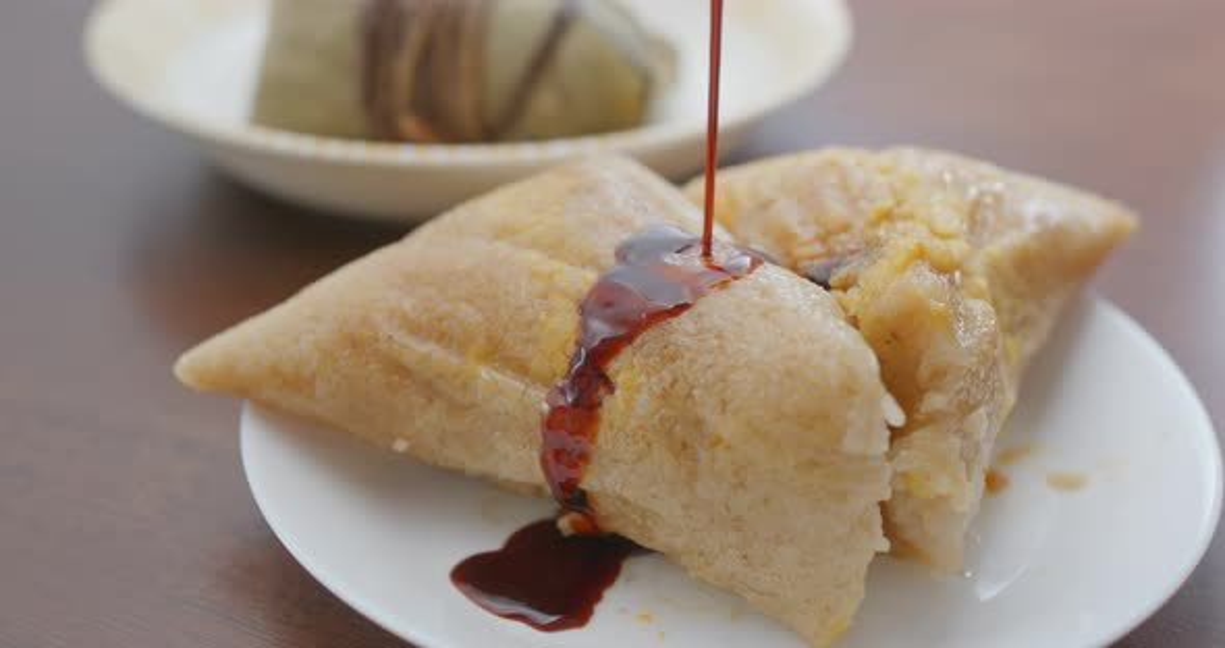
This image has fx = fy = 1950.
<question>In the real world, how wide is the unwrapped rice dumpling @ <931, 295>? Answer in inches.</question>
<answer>2.3 in</answer>
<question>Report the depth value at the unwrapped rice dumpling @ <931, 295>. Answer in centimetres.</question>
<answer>24.6 cm</answer>
